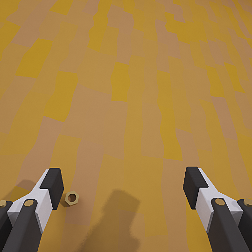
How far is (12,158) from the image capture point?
0.15 metres

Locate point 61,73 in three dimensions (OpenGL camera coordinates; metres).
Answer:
(-0.073, 0.059, -0.212)

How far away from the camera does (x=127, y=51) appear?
10.60 inches

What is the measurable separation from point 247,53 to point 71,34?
0.32 metres

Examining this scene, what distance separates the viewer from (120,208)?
0.509 feet

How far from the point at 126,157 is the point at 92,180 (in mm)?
39

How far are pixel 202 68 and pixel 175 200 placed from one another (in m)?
0.21

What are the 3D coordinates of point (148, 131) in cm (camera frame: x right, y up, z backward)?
(2.4, -0.6, -20.5)

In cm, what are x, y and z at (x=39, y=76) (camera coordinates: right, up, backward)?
(-9.2, 5.3, -20.2)

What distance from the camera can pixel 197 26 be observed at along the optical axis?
375 millimetres

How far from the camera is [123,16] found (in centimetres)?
31.7

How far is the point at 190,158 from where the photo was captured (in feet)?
0.66

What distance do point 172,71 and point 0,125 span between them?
221mm

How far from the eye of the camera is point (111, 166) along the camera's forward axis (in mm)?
172

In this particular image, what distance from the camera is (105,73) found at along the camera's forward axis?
233 millimetres

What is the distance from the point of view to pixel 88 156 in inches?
6.71

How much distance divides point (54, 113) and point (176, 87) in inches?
6.27
